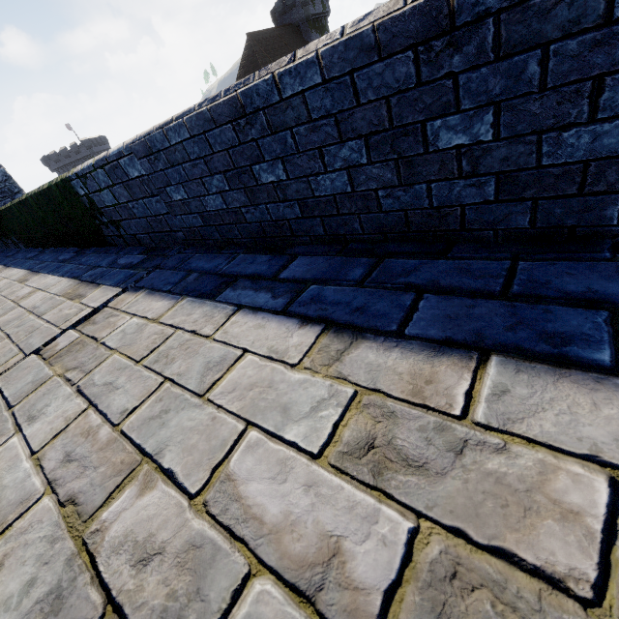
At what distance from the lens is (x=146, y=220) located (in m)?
3.35

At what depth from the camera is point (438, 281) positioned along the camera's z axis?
1387 mm

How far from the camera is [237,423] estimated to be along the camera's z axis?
44.9 inches

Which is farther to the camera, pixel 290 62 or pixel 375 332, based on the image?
pixel 290 62

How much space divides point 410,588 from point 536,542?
28cm

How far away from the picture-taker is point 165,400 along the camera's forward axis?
139 cm

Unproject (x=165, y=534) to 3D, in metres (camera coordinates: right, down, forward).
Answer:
(-0.43, 0.67, 0.92)

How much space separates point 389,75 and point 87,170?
347 cm

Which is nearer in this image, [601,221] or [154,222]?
[601,221]

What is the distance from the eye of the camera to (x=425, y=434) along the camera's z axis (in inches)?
35.7

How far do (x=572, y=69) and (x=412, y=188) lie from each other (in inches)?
26.1

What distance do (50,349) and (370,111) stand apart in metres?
2.70

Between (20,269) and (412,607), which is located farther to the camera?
(20,269)

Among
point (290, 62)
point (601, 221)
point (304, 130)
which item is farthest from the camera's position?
point (304, 130)

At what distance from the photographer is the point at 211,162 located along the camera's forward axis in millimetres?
2217

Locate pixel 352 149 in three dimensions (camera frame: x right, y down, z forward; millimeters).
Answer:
(221, -822, 1590)

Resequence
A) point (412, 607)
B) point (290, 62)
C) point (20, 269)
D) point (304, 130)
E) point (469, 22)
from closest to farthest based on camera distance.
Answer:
point (412, 607) < point (469, 22) < point (290, 62) < point (304, 130) < point (20, 269)

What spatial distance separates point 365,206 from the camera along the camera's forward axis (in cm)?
176

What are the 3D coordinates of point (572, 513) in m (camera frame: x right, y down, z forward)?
(0.57, 0.44, 0.67)

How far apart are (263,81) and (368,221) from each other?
0.91m

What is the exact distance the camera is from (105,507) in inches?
42.3

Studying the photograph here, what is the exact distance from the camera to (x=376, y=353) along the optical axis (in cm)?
121

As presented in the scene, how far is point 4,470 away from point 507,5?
266 cm
